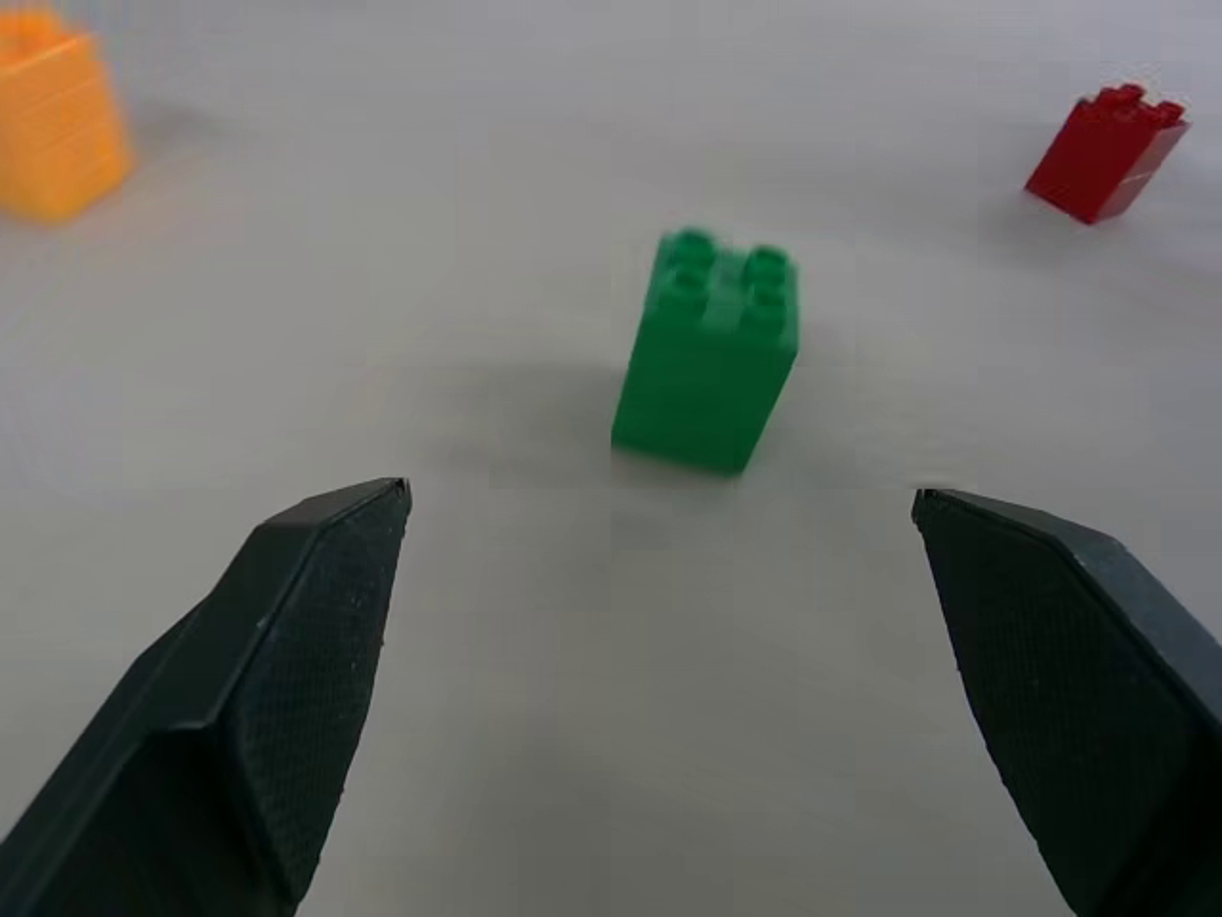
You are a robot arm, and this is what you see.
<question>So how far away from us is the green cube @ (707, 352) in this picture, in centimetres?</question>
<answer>14.3</answer>
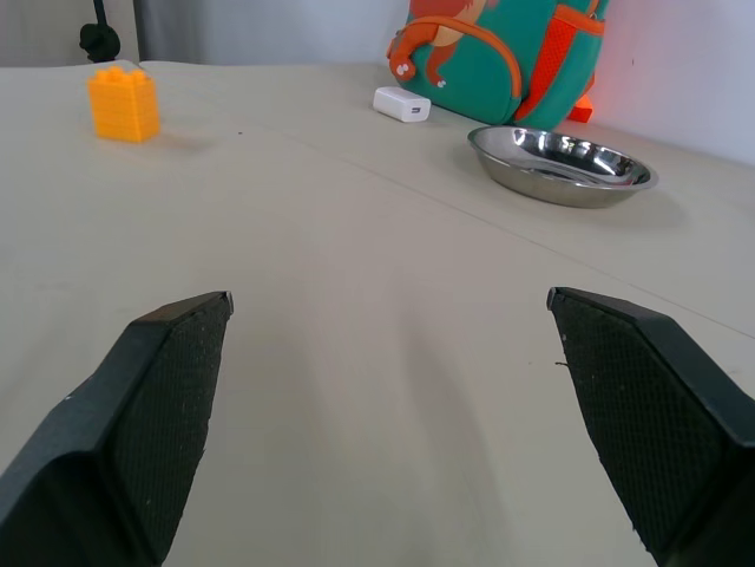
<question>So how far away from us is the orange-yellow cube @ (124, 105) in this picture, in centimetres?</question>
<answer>31.5</answer>
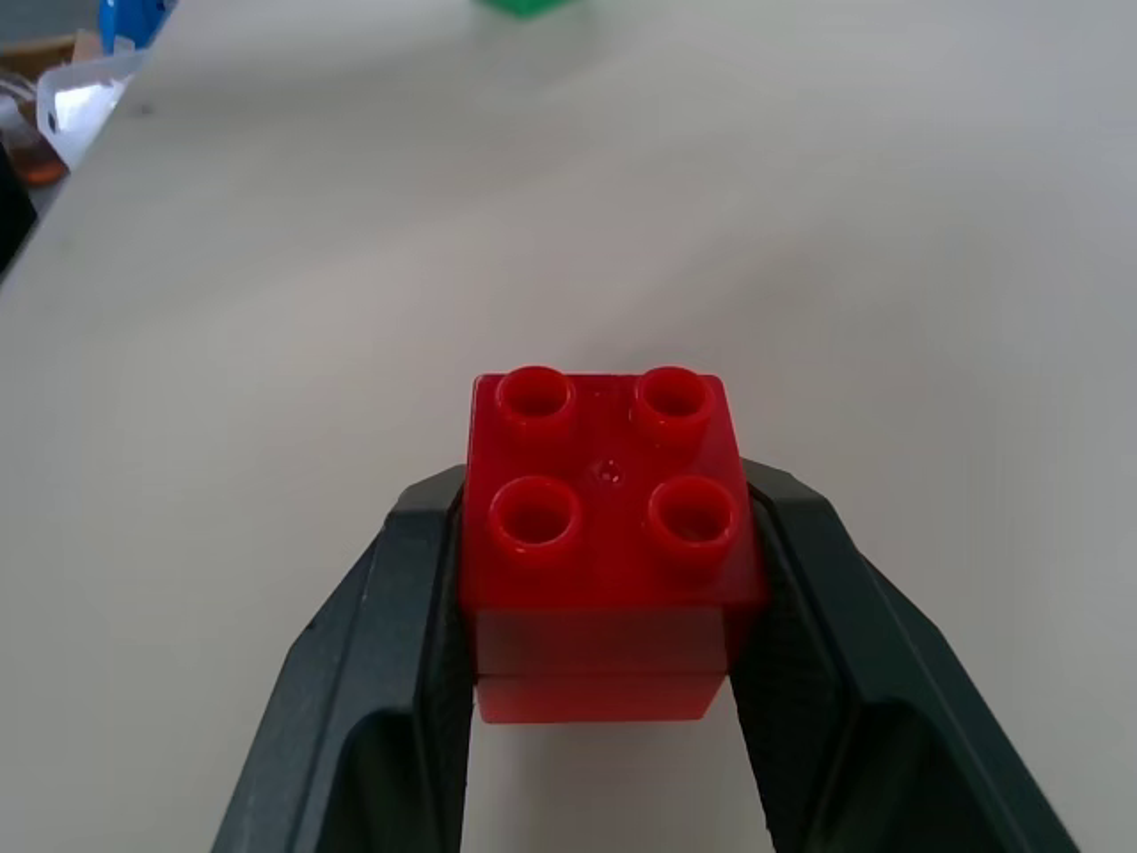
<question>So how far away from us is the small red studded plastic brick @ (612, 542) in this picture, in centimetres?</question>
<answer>7.2</answer>
